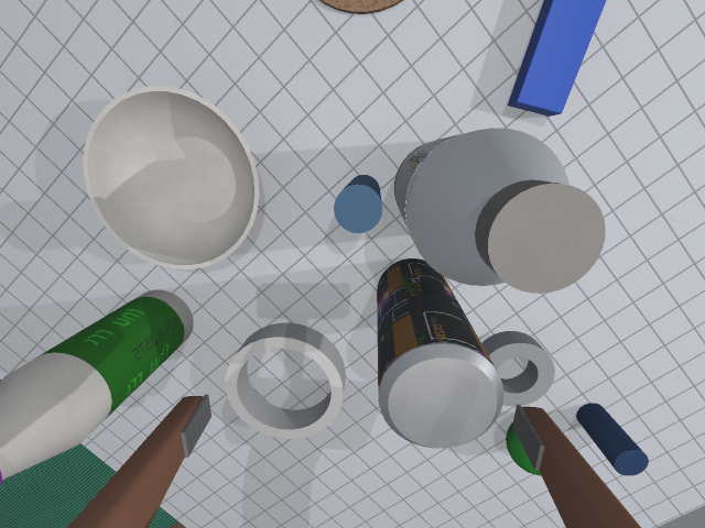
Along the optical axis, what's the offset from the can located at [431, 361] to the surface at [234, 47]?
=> 9.2 cm.
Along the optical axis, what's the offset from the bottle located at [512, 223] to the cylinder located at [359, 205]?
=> 7.8 cm.
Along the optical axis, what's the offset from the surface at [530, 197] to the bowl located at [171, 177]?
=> 16.7 cm.
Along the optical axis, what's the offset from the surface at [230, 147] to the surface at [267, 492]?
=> 10.4 cm.
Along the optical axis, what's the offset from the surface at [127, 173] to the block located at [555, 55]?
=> -3.9 cm.
